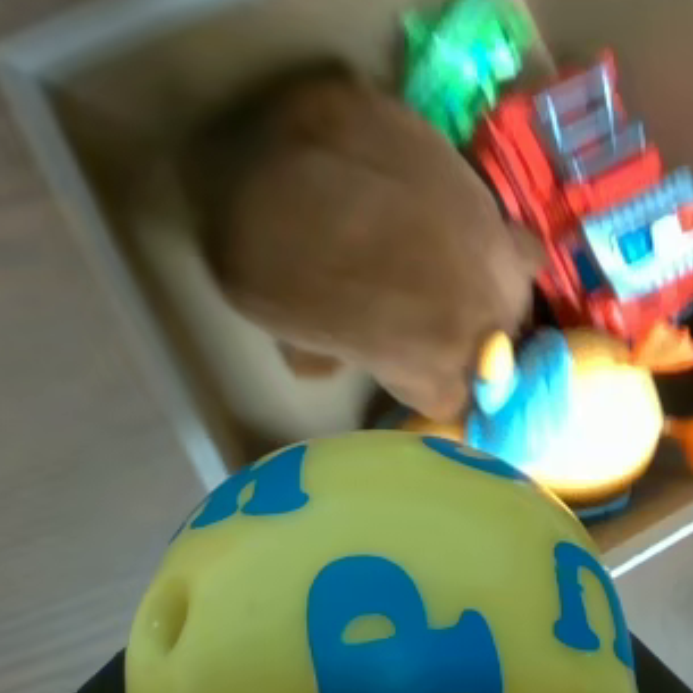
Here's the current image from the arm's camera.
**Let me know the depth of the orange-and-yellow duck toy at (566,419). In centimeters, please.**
20.5 centimeters

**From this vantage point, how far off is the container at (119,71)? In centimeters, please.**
20.8 centimeters

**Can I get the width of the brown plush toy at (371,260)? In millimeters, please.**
71 millimeters

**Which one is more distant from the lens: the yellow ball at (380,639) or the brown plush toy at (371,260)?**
the brown plush toy

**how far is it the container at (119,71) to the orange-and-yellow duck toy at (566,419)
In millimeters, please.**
159 millimeters

